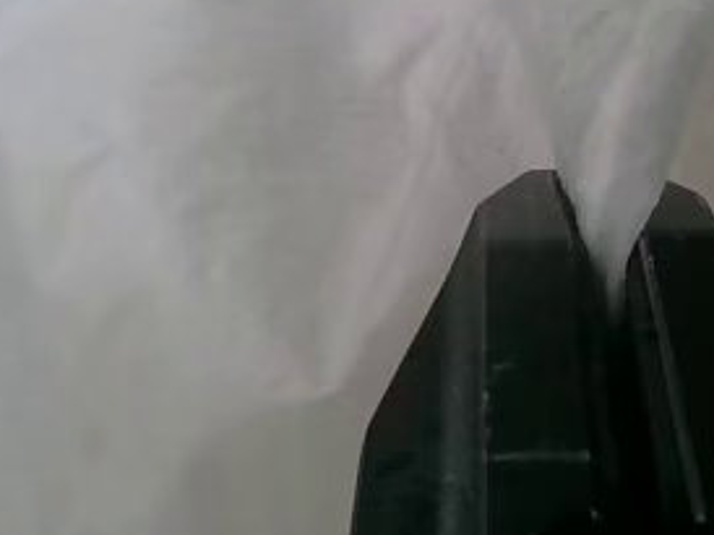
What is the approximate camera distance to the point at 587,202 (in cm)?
7.9

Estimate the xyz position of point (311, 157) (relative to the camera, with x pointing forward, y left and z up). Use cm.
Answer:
(13.1, 0.6, 1.4)

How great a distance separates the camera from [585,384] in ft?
0.209

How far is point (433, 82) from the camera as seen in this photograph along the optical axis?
0.123 m

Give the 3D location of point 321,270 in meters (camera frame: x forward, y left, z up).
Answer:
(0.117, 0.004, 0.000)

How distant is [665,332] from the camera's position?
0.066 meters

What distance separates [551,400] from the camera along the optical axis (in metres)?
0.063

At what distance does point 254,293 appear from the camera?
0.376 feet

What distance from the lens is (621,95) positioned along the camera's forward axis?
83 millimetres

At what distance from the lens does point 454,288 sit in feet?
0.246

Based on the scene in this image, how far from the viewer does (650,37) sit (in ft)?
0.283

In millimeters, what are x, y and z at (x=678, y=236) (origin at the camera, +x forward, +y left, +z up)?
(74, -24, 2)
